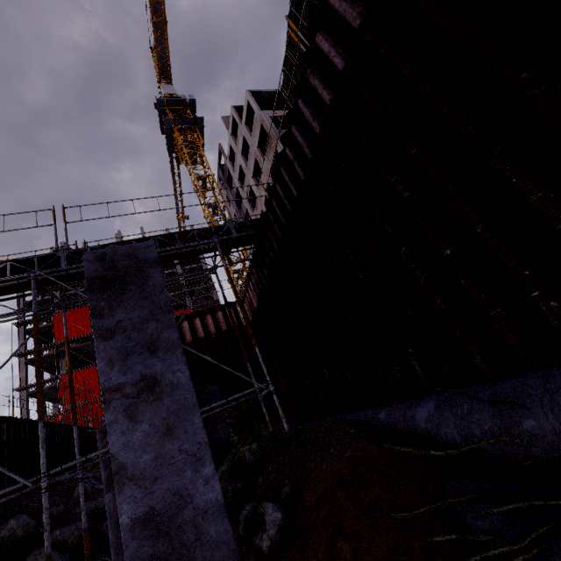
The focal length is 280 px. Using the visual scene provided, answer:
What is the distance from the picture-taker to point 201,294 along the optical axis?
45.3 meters

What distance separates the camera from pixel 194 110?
43.7 meters

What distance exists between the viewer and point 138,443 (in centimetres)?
192

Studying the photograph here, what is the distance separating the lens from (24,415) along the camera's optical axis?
30922 mm

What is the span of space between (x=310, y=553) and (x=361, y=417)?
7.00 ft

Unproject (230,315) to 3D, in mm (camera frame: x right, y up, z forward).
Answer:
(-1435, -1003, 8125)

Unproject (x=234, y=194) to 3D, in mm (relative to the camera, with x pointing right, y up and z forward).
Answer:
(-6824, 12803, 41594)

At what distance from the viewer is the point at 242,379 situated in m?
11.3

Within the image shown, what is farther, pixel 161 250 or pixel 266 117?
pixel 266 117

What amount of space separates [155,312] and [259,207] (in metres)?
32.7

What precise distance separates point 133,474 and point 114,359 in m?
0.79

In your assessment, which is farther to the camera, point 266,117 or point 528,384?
point 266,117

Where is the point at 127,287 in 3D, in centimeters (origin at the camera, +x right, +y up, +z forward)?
(-133, -6, 244)

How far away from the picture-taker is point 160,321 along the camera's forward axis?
7.75 ft

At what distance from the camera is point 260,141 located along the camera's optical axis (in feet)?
100

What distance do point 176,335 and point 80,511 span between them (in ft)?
48.9

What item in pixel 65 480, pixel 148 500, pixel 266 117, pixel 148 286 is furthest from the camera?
pixel 266 117

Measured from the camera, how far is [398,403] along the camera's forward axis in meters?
4.08

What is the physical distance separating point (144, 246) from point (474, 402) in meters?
3.55

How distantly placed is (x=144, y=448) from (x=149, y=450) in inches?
1.6

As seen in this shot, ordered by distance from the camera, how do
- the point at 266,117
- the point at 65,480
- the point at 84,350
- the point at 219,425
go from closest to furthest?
1. the point at 219,425
2. the point at 65,480
3. the point at 266,117
4. the point at 84,350

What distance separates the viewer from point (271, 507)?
3.76 meters
